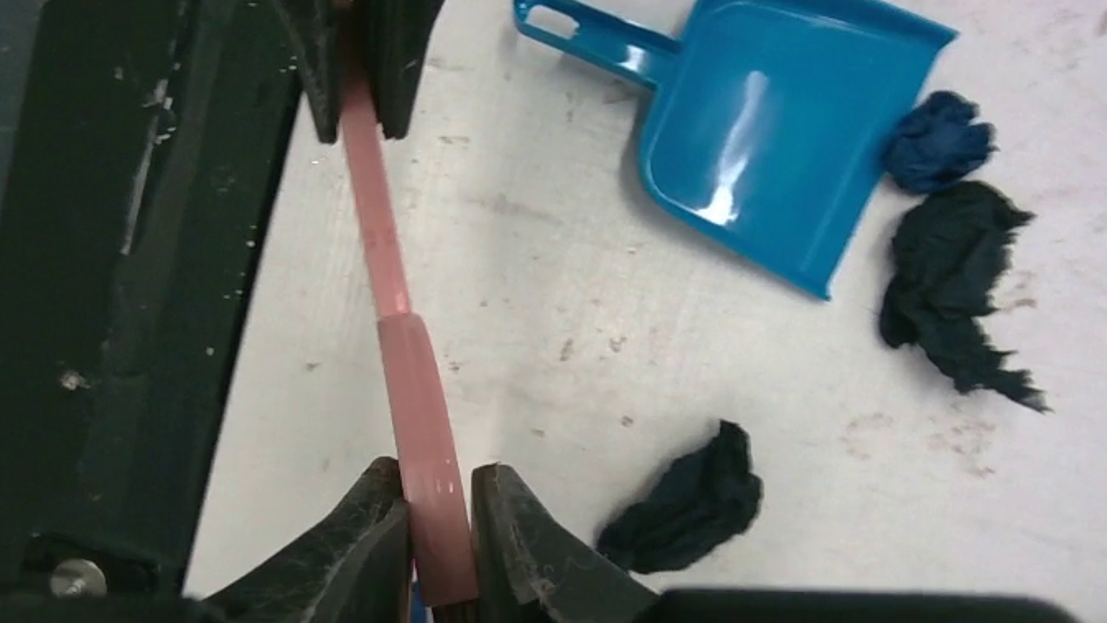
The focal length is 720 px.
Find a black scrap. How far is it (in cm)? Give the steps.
Location: (695, 510)
Edges: (661, 480), (722, 543)
Apparent size = sqrt((722 - 661)^2 + (543 - 480)^2) = 88 px
Physical size ≈ 3.9 cm
Depth = focal length * physical size / apparent size = 720 * 3.9 / 88 = 31.9 cm
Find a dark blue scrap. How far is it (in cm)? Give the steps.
Location: (939, 150)
Edges: (909, 113), (963, 177)
Apparent size = sqrt((963 - 909)^2 + (177 - 113)^2) = 84 px
Physical size ≈ 3.7 cm
Depth = focal length * physical size / apparent size = 720 * 3.7 / 84 = 31.7 cm
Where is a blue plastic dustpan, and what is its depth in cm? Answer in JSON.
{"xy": [788, 79], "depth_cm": 32.6}
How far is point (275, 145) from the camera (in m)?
0.35
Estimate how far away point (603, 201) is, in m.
0.34
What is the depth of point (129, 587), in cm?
37.0
